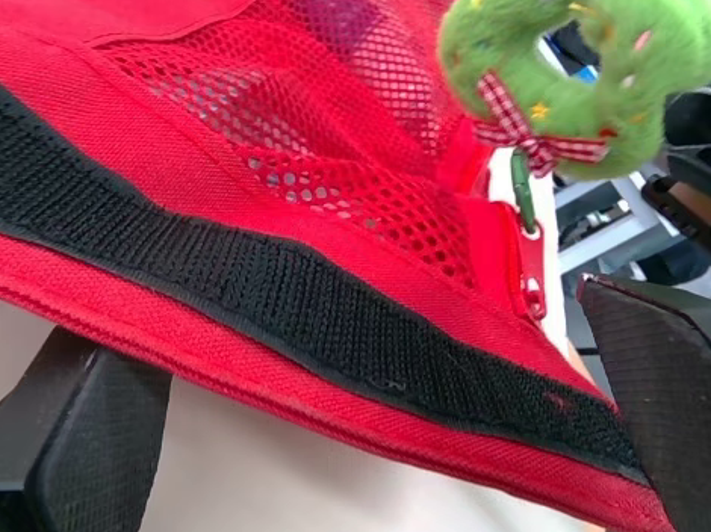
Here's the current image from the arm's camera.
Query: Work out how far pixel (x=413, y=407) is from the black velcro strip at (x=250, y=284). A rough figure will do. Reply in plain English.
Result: The direct distance between pixel (x=413, y=407) and the black velcro strip at (x=250, y=284) works out to 32 mm.
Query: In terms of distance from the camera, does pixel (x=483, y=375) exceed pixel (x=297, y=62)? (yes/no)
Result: No.
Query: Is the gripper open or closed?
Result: It looks open.
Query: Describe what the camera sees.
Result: A close view shows a red fabric item with mesh panels and a dark strip along its edge, over a pale surface. Dark gripper fingers reach in from the lower left and the right. A fuzzy wreath-shaped ornament hangs near the top right, with a blurry, cluttered background behind it.
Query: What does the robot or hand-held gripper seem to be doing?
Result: It seems to be handling or reaching for a red mesh pouch or bag.
